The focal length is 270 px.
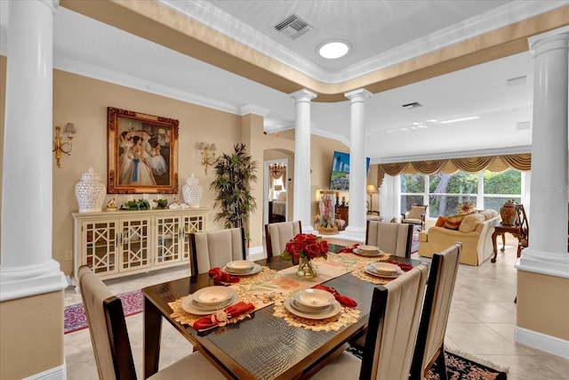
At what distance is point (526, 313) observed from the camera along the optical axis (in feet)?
7.24

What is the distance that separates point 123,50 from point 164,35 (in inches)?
44.8

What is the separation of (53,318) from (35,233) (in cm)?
57

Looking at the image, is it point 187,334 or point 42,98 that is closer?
point 187,334

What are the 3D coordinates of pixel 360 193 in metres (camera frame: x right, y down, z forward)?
(0.96, 0.05, 3.40)

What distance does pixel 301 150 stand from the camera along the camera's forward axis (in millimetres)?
3457

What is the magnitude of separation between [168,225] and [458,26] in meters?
4.02

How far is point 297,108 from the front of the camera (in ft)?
11.4

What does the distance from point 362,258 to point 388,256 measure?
9.5 inches

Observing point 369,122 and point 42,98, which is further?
point 369,122

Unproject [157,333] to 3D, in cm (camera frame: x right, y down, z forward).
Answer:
(-70, 79, 148)

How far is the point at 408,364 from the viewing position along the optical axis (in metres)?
1.11

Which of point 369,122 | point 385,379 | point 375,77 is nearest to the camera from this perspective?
point 385,379

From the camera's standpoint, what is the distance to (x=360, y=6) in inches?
86.8

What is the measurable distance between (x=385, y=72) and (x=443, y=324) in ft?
8.35

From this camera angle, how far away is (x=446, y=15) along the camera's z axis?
2291 mm

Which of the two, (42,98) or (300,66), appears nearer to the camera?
(42,98)

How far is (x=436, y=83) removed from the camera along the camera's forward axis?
363cm

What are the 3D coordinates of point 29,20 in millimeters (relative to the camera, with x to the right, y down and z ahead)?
(-1562, -1041, 1645)

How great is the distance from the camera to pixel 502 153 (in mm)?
7613

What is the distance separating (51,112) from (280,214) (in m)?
6.20

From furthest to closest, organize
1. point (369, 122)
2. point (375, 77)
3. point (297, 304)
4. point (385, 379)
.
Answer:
1. point (369, 122)
2. point (375, 77)
3. point (297, 304)
4. point (385, 379)

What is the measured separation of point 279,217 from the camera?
781 cm
